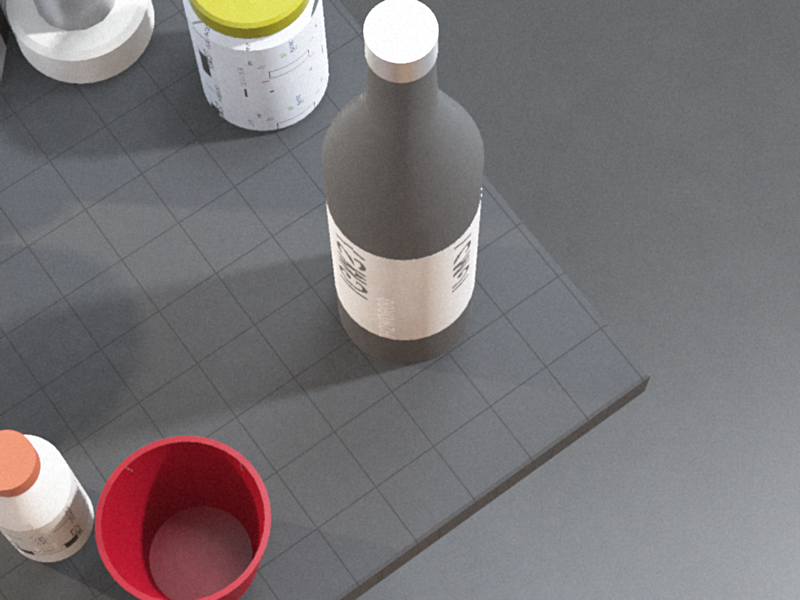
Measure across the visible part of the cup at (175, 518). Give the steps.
True size ≈ 8.6 cm
Opposite edges: (95, 518), (270, 518)
Size in pixels = 270 - 95 = 175 px
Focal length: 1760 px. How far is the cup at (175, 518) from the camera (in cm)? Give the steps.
Distance from the camera = focal length · true size / size in pixels = 1760 · 8.6 / 175 = 86.5 cm
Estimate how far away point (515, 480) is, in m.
0.974
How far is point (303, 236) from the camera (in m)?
1.009
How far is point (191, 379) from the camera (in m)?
0.978
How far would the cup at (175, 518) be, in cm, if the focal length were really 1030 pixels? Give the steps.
Distance from the camera = focal length · true size / size in pixels = 1030 · 8.6 / 175 = 50.6 cm
